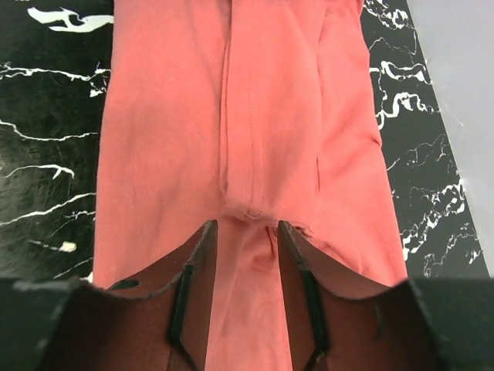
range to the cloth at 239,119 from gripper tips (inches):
3.1
